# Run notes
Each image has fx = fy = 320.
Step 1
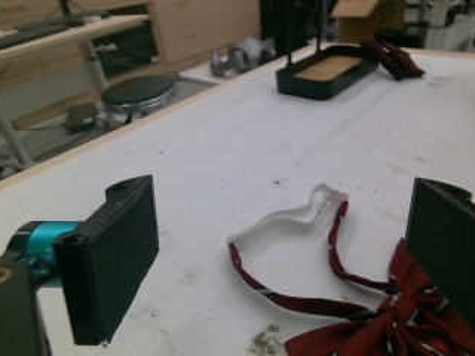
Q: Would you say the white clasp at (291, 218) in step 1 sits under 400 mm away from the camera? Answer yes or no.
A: yes
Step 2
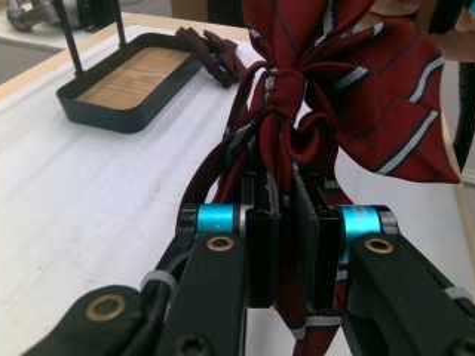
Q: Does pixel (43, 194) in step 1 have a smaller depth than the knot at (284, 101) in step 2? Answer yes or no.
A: no
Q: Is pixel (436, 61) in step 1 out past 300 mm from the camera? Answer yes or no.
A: yes
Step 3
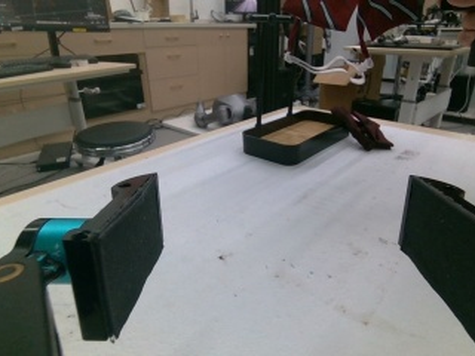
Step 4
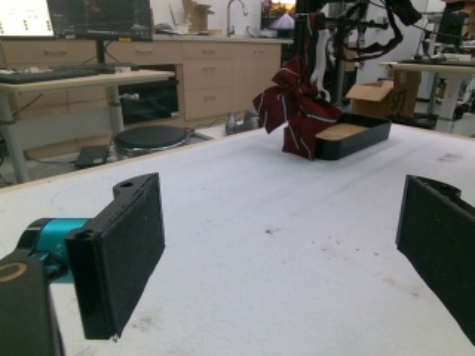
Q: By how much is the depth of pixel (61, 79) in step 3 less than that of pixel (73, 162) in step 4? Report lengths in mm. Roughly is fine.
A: 876
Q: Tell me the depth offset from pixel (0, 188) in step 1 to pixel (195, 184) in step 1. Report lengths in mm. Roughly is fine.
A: -59
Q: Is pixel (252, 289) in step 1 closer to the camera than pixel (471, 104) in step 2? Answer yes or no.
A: yes
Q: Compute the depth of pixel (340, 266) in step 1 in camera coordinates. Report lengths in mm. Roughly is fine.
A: 213
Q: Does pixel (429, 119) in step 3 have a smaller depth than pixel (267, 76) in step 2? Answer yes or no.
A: no
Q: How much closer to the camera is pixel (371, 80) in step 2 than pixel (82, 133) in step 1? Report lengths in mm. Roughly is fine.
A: 1938
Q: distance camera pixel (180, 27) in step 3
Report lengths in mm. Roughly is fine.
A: 2839
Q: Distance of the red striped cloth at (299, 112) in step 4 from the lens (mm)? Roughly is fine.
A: 439
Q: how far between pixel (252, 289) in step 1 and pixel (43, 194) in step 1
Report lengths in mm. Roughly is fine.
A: 256
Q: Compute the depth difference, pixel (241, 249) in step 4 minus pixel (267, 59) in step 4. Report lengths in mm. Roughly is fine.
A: -3122
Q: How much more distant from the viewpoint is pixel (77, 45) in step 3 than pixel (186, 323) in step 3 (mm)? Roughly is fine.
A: 2102
